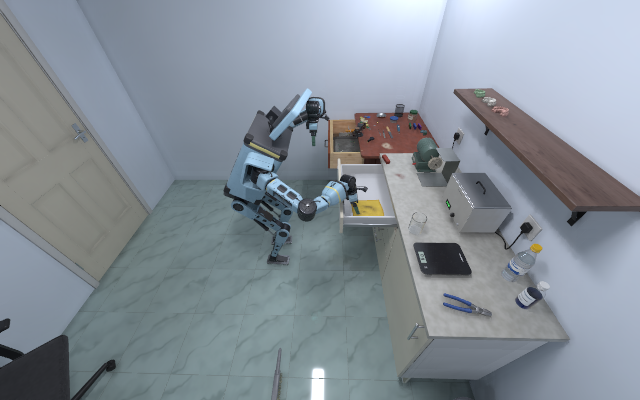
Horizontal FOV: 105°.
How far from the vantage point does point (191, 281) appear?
6.793ft

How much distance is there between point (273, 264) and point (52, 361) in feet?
4.434

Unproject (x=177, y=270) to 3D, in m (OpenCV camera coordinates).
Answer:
(-1.252, 0.620, 2.150)

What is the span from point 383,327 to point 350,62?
7.077ft

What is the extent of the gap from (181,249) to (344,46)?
233.1 centimetres

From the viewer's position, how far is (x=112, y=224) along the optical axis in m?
2.212

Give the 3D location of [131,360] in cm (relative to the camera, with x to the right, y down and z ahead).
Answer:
(-127.6, 108.6, 165.6)

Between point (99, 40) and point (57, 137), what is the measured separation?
37.31 inches

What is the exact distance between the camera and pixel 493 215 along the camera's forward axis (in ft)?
3.767

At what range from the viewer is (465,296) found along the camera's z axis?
1009 mm

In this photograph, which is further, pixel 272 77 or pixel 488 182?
pixel 272 77

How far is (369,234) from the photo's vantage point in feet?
7.843

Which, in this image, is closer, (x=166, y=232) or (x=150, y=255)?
(x=150, y=255)

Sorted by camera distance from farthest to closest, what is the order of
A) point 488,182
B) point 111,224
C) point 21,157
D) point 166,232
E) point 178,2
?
1. point 166,232
2. point 111,224
3. point 178,2
4. point 21,157
5. point 488,182

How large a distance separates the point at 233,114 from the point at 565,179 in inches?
98.89

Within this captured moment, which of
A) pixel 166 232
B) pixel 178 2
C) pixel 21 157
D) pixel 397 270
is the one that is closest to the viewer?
pixel 397 270

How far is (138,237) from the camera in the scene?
2431 millimetres

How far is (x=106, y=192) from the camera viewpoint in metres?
2.155

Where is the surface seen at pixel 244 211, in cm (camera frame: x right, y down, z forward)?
(-52.9, 8.1, 171.5)

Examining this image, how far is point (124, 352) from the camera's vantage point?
1.692 m

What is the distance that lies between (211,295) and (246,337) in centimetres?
47.1

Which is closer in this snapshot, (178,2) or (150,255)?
(178,2)

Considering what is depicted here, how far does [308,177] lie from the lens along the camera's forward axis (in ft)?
9.880
